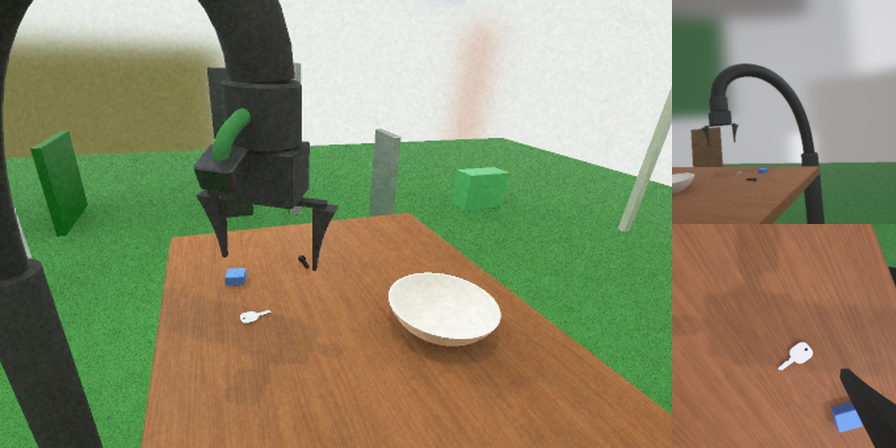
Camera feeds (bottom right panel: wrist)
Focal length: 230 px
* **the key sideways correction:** 4.5 centimetres right
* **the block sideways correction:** 10.4 centimetres right
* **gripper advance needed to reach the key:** 11.9 centimetres
